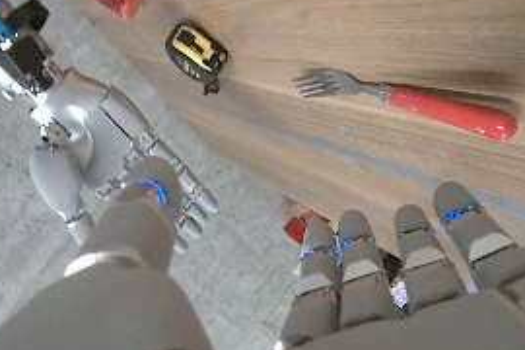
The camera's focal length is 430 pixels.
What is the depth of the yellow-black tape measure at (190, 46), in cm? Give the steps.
True size ≈ 6.5 cm
Edge pixels: (173, 29), (218, 74)
Size in the image = sqrt((218 - 173)^2 + (74 - 29)^2) = 64 px
Depth = focal length * true size / size in the image = 430 * 6.5 / 64 = 43.7 cm
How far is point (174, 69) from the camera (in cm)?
69.9
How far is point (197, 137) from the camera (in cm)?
103.3
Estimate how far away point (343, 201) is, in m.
0.621
